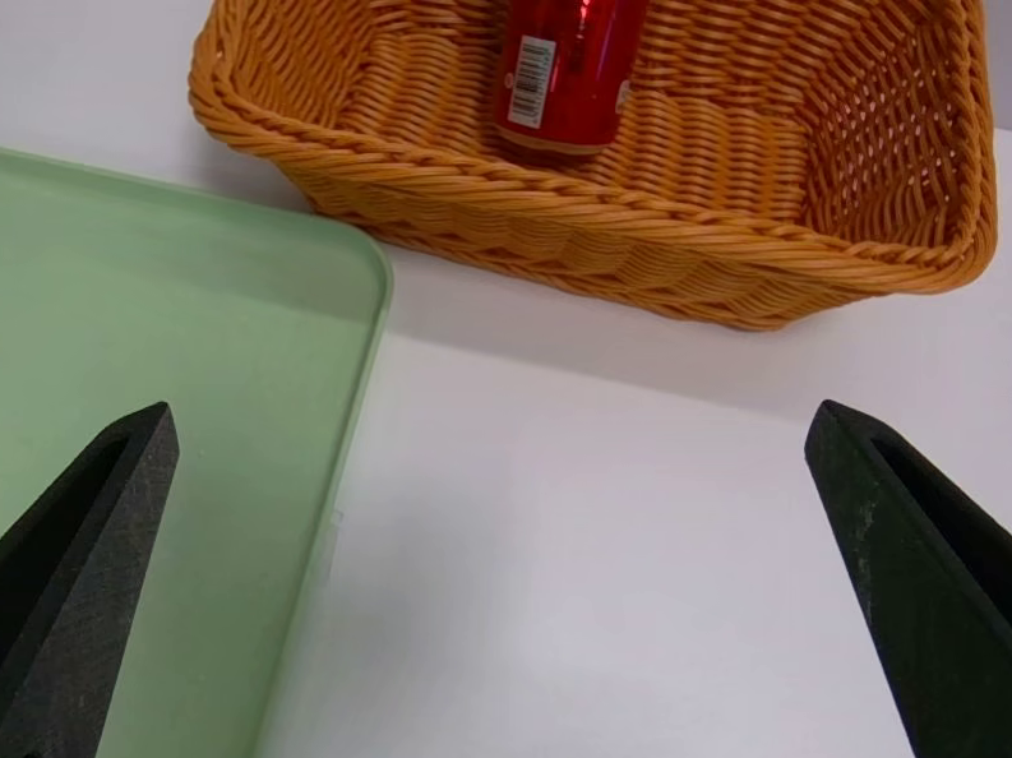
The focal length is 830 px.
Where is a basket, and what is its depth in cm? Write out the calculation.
Pixel: (615, 241)
Edge pixels: (275, 165), (994, 165)
Size in the image = 994 - 275 = 719 px
Real size: about 26.3 cm
Depth = focal length * real size / size in the image = 830 * 26.3 / 719 = 30.4 cm
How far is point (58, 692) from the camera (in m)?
0.079
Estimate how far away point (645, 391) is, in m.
0.356
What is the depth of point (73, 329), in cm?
34.9
